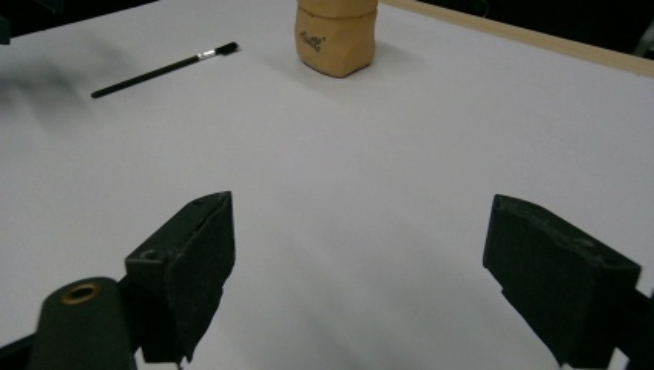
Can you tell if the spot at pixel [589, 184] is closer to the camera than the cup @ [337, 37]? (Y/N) Y
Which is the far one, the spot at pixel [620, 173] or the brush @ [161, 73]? brush @ [161, 73]
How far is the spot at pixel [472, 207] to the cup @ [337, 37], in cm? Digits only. 19.6
